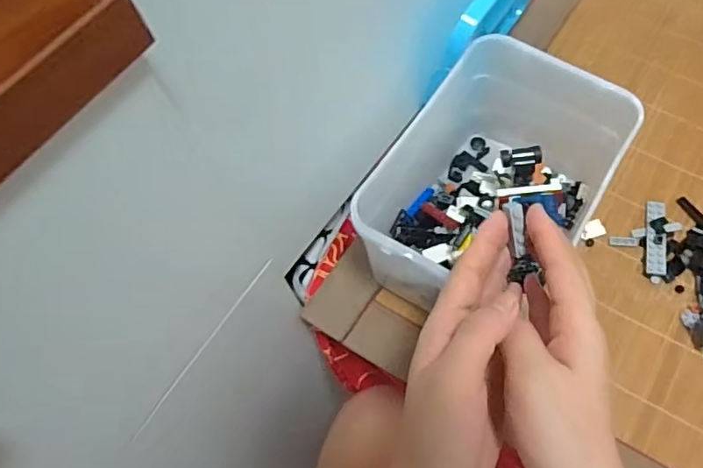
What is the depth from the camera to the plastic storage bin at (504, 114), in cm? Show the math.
Edge pixels: (581, 69), (404, 298)
Physical span parallel to the image plane ≈ 23.5 cm
Span in pixels = √((581 - 404)² + (298 - 69)²) = 289 px
Focal length ≈ 550 px
Depth = focal length · physical span / span in pixels = 550 · 23.5 / 289 = 44.7 cm
